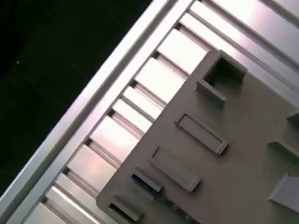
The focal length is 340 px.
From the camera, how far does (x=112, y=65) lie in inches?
14.68

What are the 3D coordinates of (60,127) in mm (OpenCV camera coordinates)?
(-96, 18, 371)

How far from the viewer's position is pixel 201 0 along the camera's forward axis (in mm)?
375

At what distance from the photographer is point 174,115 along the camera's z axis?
350mm

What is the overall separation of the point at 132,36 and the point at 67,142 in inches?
5.34

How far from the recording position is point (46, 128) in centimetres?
119.0

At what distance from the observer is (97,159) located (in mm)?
361

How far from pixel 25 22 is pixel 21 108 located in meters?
0.31

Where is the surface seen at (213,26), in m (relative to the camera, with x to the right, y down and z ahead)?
(0.070, -0.092, 0.366)

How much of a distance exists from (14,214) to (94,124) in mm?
132

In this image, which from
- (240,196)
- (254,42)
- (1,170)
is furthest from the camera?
(1,170)

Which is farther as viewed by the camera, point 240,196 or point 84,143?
point 84,143

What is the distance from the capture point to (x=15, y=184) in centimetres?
36.8

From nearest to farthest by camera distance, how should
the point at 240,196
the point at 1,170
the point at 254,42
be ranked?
the point at 240,196 < the point at 254,42 < the point at 1,170

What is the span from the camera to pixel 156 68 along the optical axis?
0.37 metres

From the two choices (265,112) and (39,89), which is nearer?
(265,112)

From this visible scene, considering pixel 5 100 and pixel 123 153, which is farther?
pixel 5 100

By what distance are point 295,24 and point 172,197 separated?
228 mm

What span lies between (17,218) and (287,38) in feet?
1.15

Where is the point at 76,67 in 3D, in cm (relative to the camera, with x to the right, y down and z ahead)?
(-25.2, -15.4, 120.9)

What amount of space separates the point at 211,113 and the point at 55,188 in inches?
7.29

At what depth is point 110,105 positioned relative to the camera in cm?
36.8

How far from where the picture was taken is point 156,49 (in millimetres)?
371
